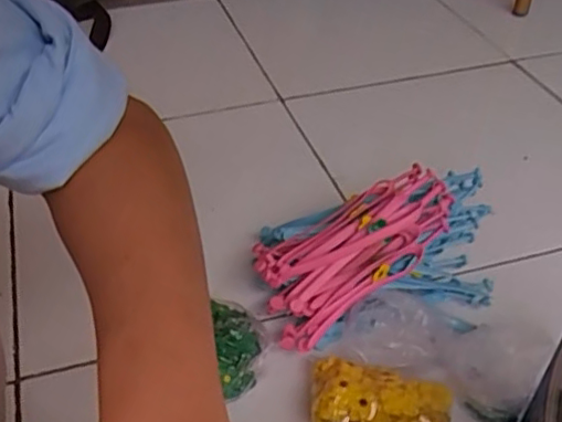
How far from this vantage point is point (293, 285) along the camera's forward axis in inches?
25.36

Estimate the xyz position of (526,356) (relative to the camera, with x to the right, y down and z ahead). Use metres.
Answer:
(0.218, 0.129, 0.598)

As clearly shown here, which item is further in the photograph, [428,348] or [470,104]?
[470,104]

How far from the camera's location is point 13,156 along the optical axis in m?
0.276

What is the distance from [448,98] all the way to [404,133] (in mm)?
84

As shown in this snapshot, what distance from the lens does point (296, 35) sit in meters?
1.130

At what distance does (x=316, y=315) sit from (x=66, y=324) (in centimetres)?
25.7

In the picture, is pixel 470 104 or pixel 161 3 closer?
pixel 470 104

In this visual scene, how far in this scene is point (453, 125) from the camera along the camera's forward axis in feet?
3.323

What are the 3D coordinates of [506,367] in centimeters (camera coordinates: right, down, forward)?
(20.4, 14.2, 60.7)

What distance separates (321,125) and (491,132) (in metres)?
0.265

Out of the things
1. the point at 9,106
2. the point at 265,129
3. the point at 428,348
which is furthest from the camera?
the point at 265,129

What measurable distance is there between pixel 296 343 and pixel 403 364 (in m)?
0.099

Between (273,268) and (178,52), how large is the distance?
0.583m

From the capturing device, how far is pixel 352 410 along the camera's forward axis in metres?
0.554

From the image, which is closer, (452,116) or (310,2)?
(452,116)

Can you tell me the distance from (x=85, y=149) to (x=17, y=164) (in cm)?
3.0

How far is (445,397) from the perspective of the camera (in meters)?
0.571

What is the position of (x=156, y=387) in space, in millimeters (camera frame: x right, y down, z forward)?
(-41, 58, 216)

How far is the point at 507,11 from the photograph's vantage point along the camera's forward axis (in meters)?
1.121

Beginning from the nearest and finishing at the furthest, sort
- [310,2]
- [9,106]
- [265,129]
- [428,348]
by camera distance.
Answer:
[9,106] < [428,348] < [265,129] < [310,2]

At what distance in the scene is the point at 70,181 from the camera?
28.6 centimetres

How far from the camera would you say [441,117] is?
3.338 feet
